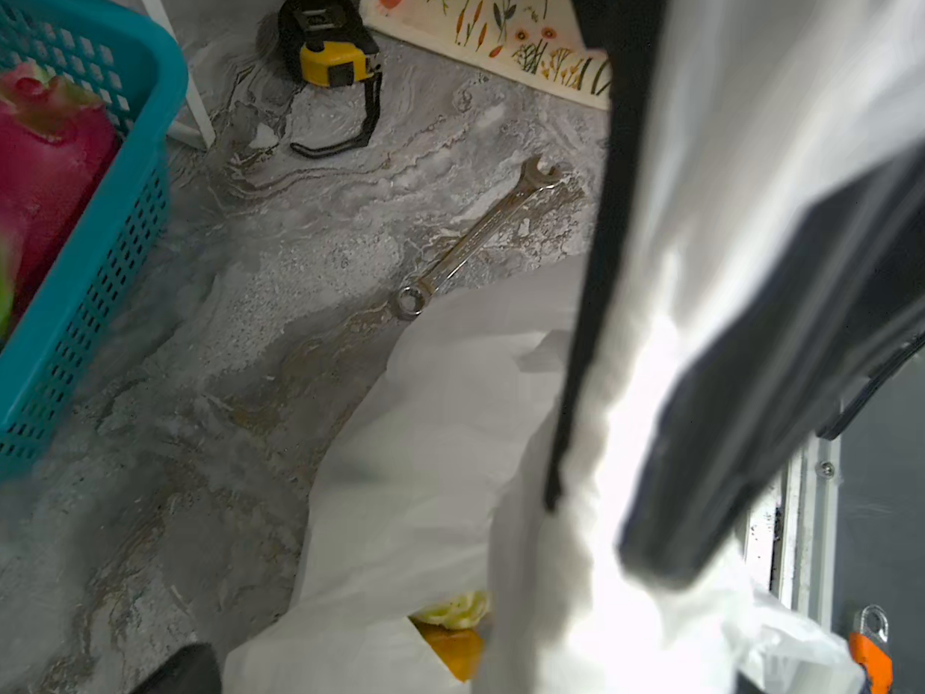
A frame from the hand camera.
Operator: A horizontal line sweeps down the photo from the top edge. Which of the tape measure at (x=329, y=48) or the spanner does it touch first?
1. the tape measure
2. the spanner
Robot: 1
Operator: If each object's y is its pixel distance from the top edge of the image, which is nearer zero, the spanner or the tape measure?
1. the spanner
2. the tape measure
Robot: 2
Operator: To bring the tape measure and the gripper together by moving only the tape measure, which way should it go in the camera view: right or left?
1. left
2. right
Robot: 2
